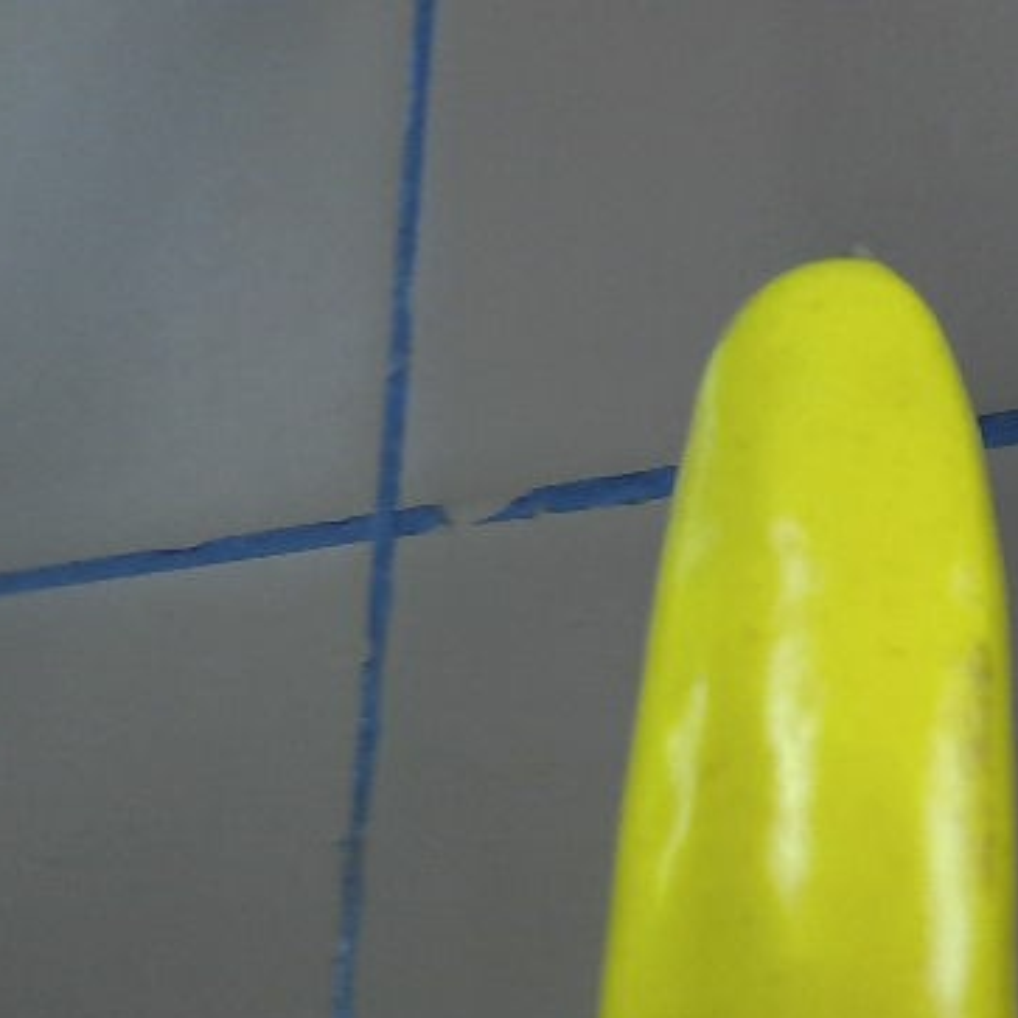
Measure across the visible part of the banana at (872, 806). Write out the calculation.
True size ~ 3.9 cm
Edge pixels: (627, 798), (1014, 811)
Size in the image = sqrt((1014 - 627)**2 + (811 - 798)**2) = 387 px
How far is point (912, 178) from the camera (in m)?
0.381
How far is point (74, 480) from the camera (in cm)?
53.9
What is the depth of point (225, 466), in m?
0.496
